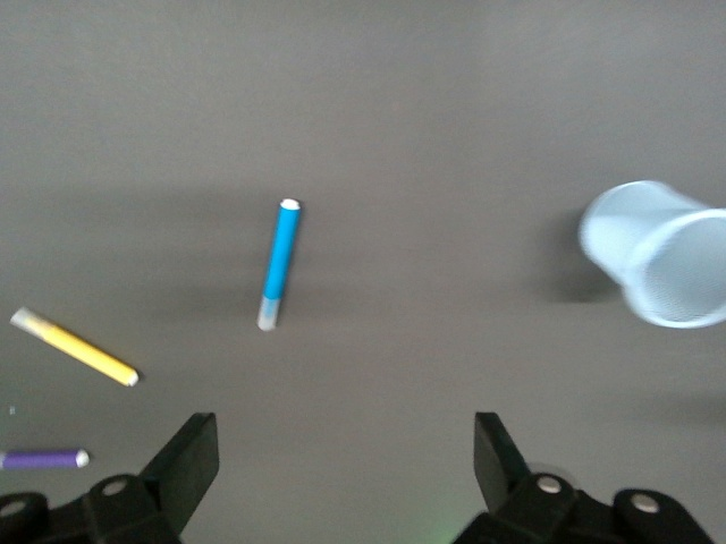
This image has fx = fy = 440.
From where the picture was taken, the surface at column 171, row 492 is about 12cm away.
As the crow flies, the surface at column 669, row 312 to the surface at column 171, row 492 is 35cm.
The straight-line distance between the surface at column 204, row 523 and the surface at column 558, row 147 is 60cm.
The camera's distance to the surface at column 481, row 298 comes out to 42cm.
